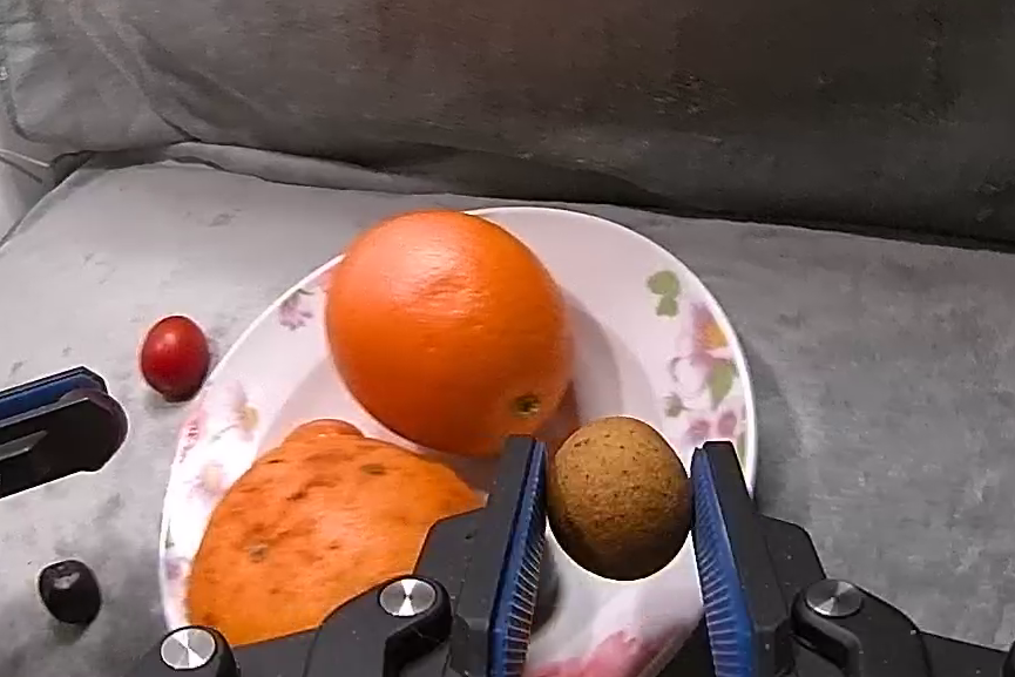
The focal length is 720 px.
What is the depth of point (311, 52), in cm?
27.7
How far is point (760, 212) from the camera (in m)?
0.258
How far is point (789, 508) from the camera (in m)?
0.178
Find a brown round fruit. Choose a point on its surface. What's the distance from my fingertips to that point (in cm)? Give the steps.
Where the fingertips would meet: pixel (616, 475), depth ≈ 12.9 cm
Brown round fruit: pixel (618, 496), depth ≈ 10.9 cm
Ahead = object depth − fingertip depth = 10.9 − 12.9 = -2.0 cm
Right of the fingertips ≈ 0.0 cm
Down from the fingertips ≈ -0.2 cm
Straight-line distance = √(ahead² + right² + down²) = √((-2.0)² + 0.0² + (-0.2)²) = 2.0 cm
